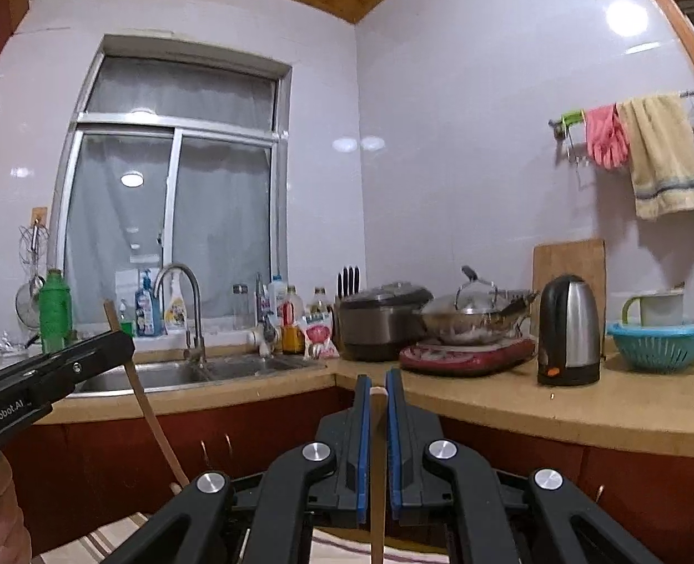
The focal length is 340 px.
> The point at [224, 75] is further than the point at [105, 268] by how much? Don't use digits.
thirty-seven centimetres
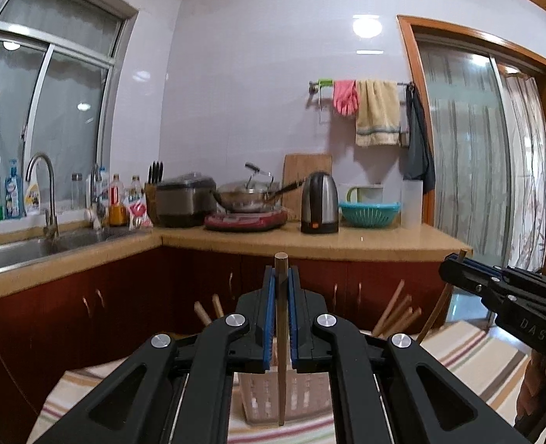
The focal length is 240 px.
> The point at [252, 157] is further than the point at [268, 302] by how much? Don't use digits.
one hundred twenty-six centimetres
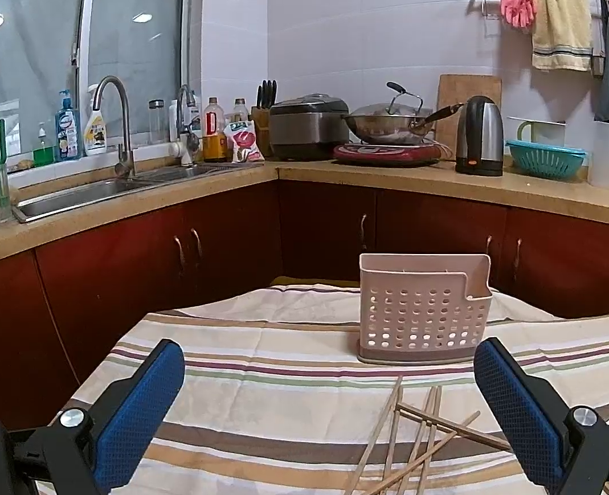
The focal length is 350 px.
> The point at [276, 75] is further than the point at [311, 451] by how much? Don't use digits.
one hundred thirty-nine centimetres
